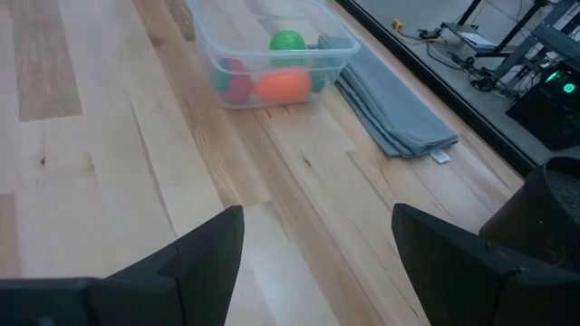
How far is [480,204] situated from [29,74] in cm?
51.0

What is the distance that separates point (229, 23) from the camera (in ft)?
1.474

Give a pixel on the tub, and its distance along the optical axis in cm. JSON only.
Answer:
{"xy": [271, 54], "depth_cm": 27.5}

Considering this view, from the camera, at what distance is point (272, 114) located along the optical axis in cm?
35.0

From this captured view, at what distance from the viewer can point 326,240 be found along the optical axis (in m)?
0.265

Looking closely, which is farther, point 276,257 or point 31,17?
point 31,17

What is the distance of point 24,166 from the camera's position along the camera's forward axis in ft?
0.760

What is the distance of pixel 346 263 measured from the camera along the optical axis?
257mm

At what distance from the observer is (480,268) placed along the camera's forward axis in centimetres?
6.2

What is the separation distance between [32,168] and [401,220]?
0.278m

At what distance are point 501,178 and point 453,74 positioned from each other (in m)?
2.979

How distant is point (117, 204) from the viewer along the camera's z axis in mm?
233

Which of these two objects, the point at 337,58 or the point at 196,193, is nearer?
the point at 196,193

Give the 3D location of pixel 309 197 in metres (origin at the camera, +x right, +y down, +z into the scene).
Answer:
(0.018, 0.032, 0.289)

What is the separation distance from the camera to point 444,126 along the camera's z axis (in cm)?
40.8

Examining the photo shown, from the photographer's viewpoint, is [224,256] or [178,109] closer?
[224,256]

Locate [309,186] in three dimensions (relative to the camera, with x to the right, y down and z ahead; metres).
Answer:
(0.019, 0.022, 0.298)
